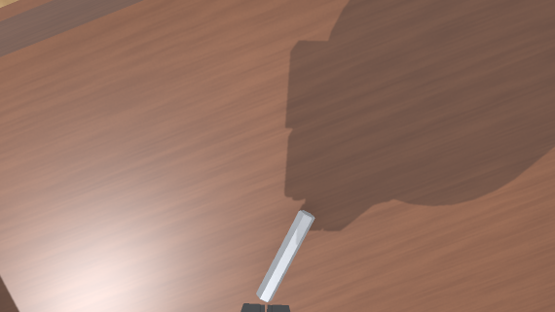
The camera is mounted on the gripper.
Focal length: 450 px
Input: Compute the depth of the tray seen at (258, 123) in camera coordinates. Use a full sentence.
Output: Looking through the camera, the tray seen at (258, 123) is about 16.8 cm away.
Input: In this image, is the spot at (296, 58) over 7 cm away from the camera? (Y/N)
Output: Y.
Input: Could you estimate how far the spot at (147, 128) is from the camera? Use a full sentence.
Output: From the lens, the spot at (147, 128) is about 16.7 cm away.
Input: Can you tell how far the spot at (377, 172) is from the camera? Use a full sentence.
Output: From the look of it, the spot at (377, 172) is 17.3 cm from the camera.
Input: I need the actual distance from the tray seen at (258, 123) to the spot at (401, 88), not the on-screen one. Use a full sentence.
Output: In the real scene, the tray seen at (258, 123) and the spot at (401, 88) are separated by 5.4 cm, point to point.
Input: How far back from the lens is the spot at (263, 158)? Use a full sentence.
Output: The distance from the camera to the spot at (263, 158) is 17.0 cm.
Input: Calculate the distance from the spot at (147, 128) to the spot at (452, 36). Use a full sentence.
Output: The distance separating the spot at (147, 128) and the spot at (452, 36) is roughly 11.6 cm.
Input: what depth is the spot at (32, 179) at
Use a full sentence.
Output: The range from the camera to the spot at (32, 179) is 16.9 cm.
